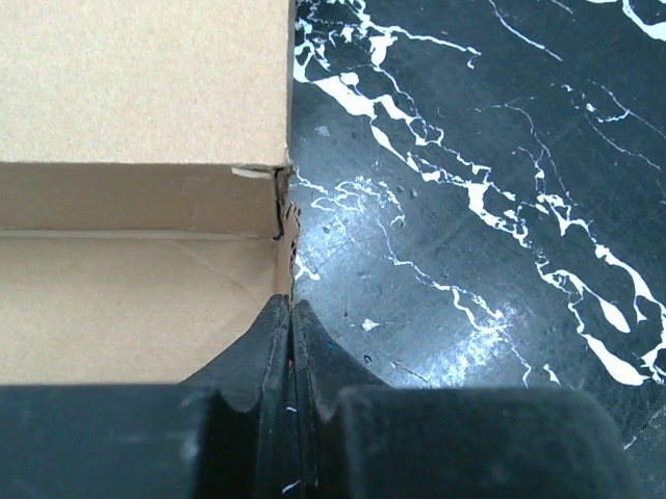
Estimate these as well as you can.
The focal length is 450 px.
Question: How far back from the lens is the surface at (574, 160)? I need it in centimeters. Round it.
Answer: 21 centimeters

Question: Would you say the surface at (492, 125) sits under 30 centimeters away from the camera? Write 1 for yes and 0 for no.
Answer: 1

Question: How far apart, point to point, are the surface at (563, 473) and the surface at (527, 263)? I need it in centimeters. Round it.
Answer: 17 centimeters

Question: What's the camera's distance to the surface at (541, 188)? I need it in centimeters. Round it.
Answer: 20 centimeters

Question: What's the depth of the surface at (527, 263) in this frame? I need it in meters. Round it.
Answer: 0.19 meters

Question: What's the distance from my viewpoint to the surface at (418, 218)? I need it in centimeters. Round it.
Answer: 19 centimeters

